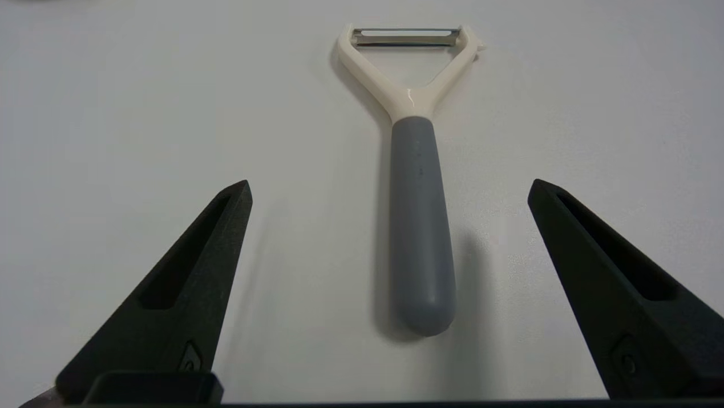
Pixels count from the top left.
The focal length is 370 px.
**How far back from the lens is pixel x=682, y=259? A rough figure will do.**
Around 6 in

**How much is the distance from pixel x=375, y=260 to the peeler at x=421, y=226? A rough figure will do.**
Around 1 in

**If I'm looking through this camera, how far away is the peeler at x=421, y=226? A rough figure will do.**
Around 5 in

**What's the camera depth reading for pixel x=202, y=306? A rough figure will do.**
Around 3 in

